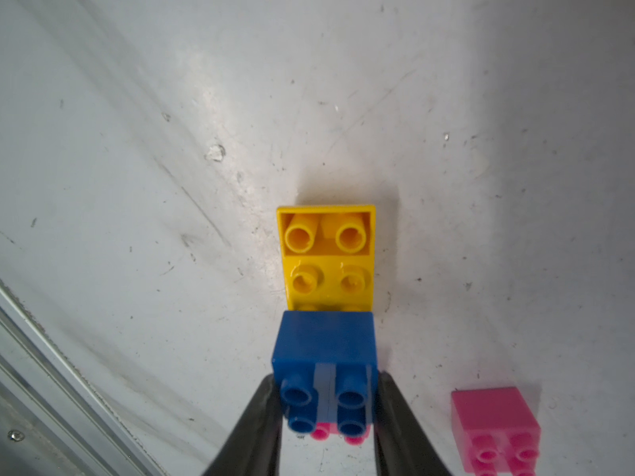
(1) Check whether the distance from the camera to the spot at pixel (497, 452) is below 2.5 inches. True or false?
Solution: false
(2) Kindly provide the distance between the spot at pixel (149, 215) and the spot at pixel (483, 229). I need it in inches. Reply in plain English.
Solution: That's roughly 5.2 inches.
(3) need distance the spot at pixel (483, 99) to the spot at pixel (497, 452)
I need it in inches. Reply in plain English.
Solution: Looks like 5.4 inches.
